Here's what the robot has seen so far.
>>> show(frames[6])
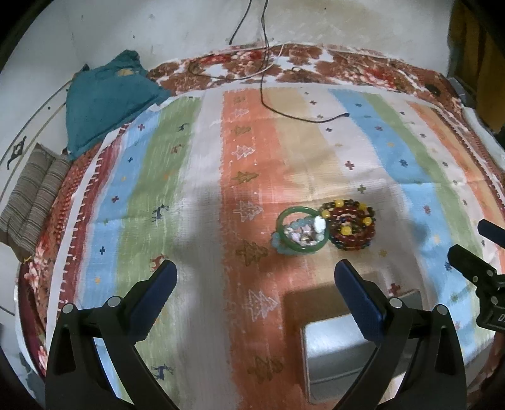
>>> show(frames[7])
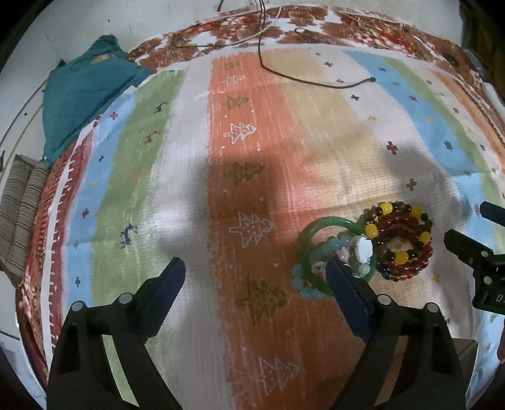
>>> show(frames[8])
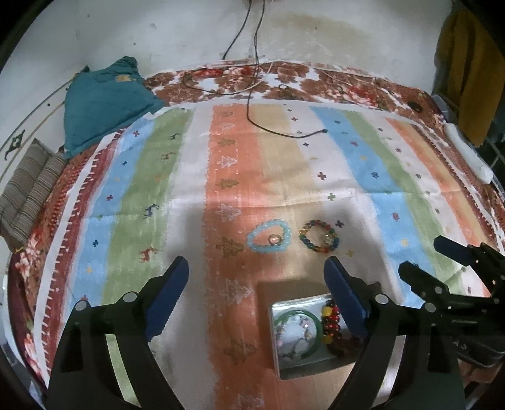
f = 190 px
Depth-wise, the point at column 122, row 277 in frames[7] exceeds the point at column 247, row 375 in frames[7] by 0.05 meters.
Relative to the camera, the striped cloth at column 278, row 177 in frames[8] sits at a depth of 0.38 meters.
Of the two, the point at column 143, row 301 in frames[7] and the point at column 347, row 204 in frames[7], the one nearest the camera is the point at column 143, row 301 in frames[7].
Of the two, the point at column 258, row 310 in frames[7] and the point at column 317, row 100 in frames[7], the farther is the point at column 317, row 100 in frames[7].
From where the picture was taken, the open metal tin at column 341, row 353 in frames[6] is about 0.17 meters away.
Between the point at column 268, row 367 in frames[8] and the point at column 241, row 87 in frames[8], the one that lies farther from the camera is the point at column 241, row 87 in frames[8].
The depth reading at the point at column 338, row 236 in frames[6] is 0.25 meters.
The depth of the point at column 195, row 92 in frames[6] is 0.51 meters.
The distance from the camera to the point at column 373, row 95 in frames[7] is 0.24 meters.
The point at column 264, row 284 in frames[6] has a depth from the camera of 0.22 meters.
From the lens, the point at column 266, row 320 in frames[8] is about 0.22 meters away.
